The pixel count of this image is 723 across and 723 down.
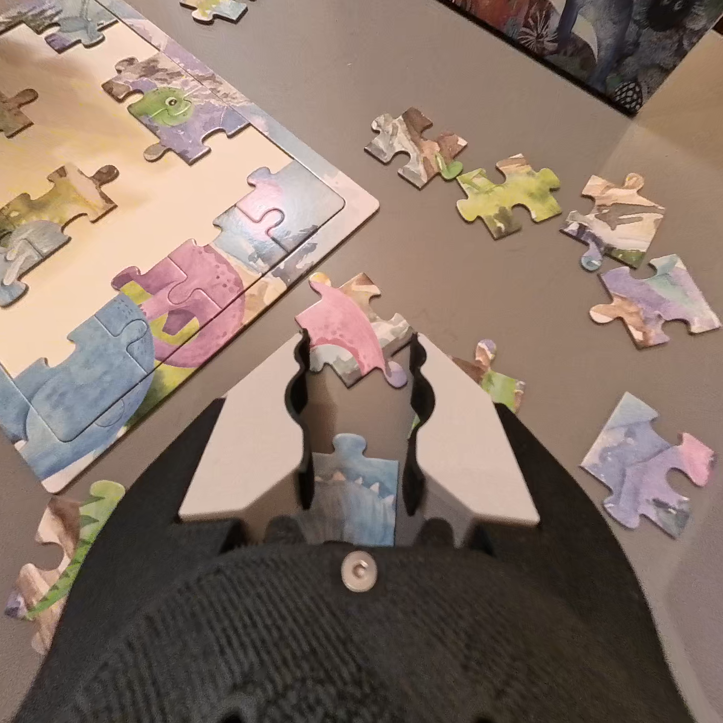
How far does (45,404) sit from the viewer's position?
145 mm

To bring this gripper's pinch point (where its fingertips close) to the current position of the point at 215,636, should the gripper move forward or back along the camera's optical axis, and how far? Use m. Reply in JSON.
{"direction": "back", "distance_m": 0.110}

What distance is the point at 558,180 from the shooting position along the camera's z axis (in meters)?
0.182

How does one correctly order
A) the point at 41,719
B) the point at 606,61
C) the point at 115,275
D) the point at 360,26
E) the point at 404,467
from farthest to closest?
the point at 360,26
the point at 606,61
the point at 115,275
the point at 404,467
the point at 41,719

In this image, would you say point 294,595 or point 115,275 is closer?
point 294,595

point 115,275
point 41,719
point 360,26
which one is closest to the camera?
point 41,719

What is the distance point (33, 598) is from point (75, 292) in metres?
0.139

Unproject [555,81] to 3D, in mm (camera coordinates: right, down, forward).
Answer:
(130, -188, 204)

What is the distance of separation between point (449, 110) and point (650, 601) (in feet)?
0.916

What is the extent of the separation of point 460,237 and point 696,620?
7.86 inches

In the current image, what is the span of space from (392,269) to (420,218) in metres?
0.037

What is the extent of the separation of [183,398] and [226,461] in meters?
0.092

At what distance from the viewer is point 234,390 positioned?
95 millimetres

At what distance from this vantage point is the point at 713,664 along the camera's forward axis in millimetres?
120

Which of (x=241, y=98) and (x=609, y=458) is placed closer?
(x=609, y=458)

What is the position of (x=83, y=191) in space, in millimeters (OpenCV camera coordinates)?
(-161, -99, 176)

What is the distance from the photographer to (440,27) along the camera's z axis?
0.711ft

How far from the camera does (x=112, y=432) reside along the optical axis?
0.142m

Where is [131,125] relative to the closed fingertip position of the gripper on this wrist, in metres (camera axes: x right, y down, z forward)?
(-0.144, -0.133, 0.037)

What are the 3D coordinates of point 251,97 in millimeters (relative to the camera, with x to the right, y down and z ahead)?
(-72, -173, 198)

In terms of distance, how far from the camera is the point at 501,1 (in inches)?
8.01

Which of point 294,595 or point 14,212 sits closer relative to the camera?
point 294,595

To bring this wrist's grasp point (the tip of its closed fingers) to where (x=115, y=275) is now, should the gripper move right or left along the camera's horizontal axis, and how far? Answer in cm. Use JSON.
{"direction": "left", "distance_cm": 13.2}

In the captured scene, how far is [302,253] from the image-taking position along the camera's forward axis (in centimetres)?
16.8

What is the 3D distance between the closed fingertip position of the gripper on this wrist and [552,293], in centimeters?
10.6

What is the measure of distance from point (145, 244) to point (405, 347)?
0.505 feet

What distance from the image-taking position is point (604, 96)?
20.0 cm
